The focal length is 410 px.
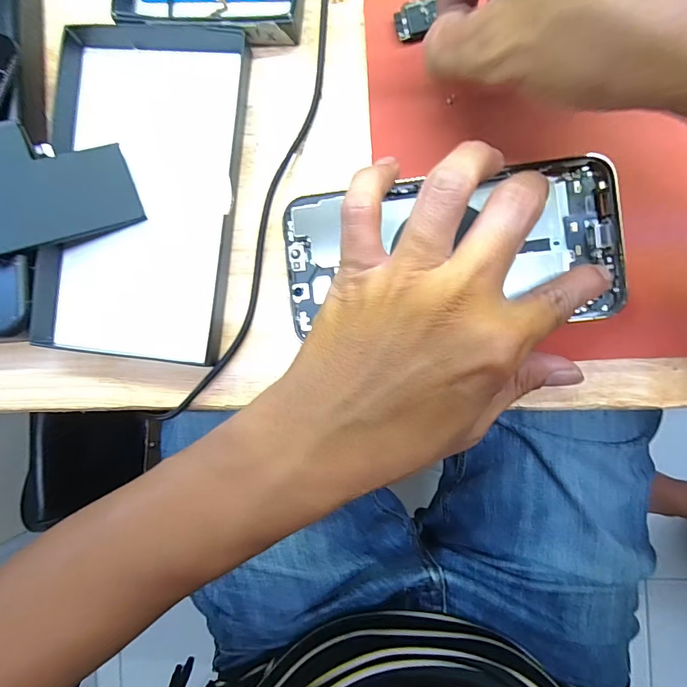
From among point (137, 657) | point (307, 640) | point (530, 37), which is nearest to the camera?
point (530, 37)

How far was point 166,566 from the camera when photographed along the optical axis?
163 mm

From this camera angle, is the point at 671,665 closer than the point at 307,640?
No

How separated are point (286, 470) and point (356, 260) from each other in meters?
0.08

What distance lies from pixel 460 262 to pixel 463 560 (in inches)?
12.48

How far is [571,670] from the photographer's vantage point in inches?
12.80

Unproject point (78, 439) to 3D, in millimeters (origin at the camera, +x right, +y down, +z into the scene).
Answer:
(-462, 167, 707)

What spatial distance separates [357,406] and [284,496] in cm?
4.4

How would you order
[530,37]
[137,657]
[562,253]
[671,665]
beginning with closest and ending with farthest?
[530,37]
[562,253]
[137,657]
[671,665]

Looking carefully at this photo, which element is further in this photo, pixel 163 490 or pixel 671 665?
pixel 671 665

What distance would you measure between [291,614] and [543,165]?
37.5cm

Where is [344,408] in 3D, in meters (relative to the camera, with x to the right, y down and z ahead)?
(0.000, 0.023, 0.145)

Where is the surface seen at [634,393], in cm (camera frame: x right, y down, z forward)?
(14.4, 2.5, 20.0)

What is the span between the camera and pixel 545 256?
0.20m

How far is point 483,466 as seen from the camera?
37.3 centimetres

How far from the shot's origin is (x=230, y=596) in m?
0.35

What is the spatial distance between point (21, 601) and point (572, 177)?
1.055 ft

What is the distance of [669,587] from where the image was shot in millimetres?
1082

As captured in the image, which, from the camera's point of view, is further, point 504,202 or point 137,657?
point 137,657

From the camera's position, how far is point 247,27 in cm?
20.7

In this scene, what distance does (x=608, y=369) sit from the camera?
20.2cm

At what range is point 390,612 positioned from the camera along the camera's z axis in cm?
34.3

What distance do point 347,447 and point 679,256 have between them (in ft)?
0.58
